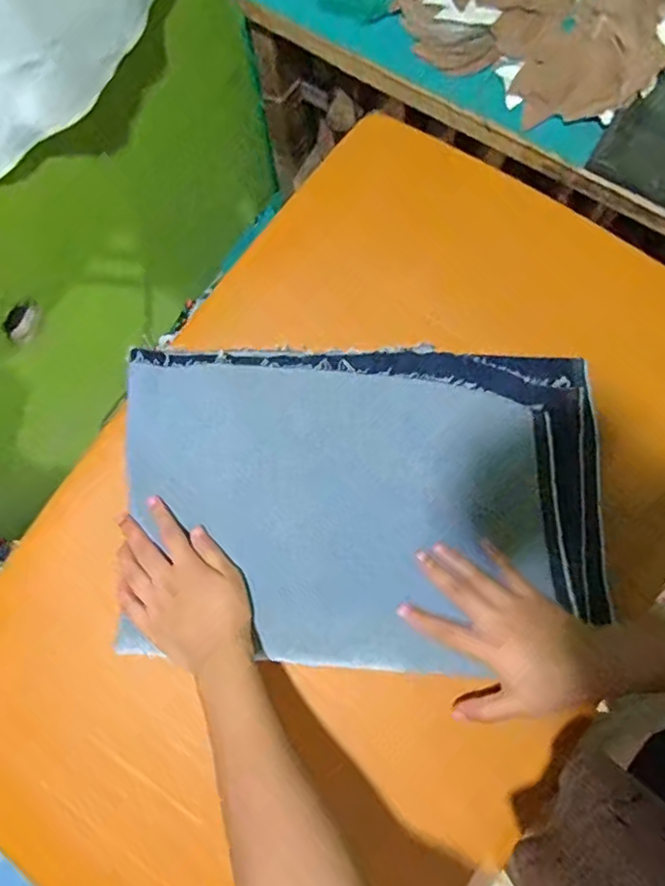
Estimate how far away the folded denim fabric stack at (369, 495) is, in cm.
50.5
